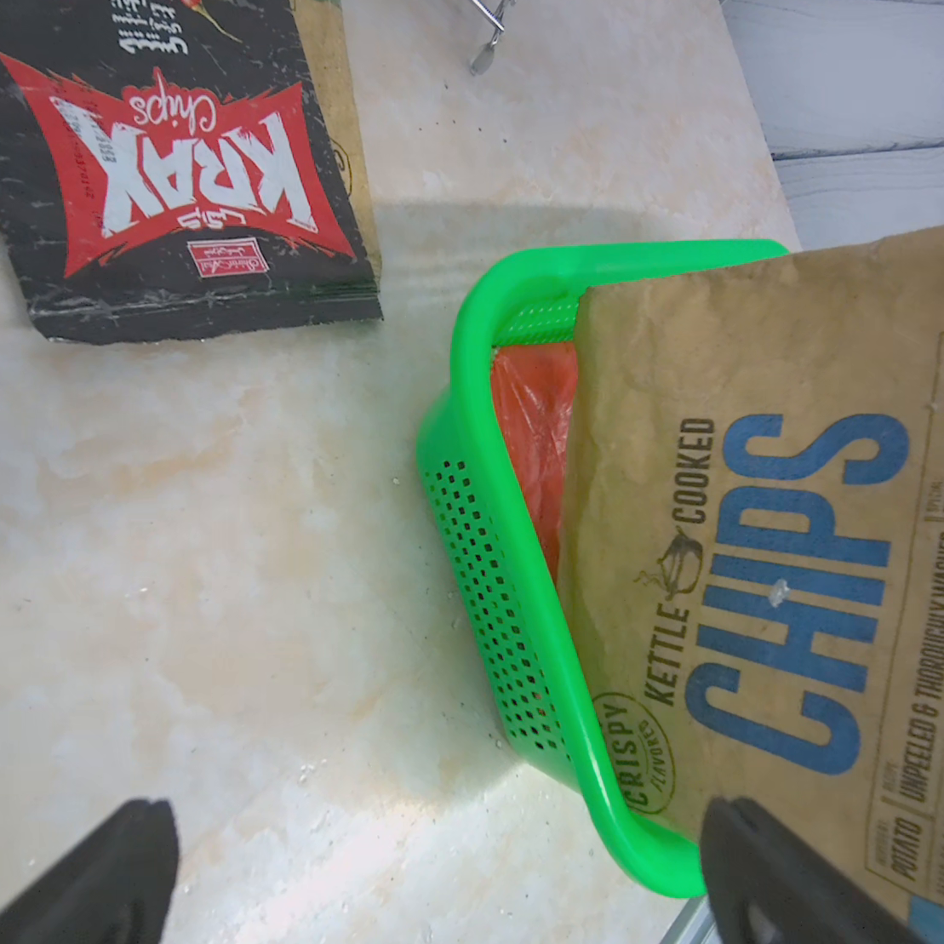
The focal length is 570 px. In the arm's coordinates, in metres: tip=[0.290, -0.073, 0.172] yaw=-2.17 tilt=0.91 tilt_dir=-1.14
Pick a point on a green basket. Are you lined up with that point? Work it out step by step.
Green basket: at (518, 306)
Spot straight below the gripper: (195, 727)
Error right in the image: about 0.097 m
Error up in the image: about 0.161 m
Image right, in the arm's axes = (cos(yaw), sin(yaw)) = (cos(-2.17), sin(-2.17)) = (-0.564, -0.826)
Image up, in the arm's axes = (-sin(yaw), cos(yaw)) = (0.826, -0.564)
Move = error right * image right + error up * image up = 0.097 * (-0.564, -0.826) + 0.161 * (0.826, -0.564) = (0.078, -0.171) m
New position = tip + move = (0.290, -0.073) + (0.078, -0.171) = (0.368, -0.244) m
Length of the move = sqrt(0.078^2 + (-0.171)^2) = 0.188 m
Lined up (within 0.02 m)? 0.188 >= 0.02, so no
